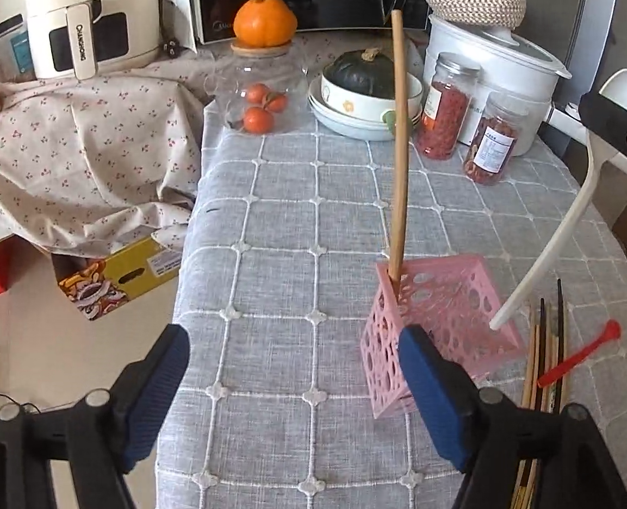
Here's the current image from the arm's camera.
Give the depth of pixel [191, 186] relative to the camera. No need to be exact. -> Close to 0.54 m.
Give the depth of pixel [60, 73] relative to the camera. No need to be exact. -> Close to 0.35 m.
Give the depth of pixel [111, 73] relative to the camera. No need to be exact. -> Close to 0.39 m.
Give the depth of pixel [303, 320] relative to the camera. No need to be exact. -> Close to 0.27 m.
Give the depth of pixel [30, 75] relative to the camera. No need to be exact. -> Close to 0.35 m.
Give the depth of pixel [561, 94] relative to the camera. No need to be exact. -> Close to 0.48 m.
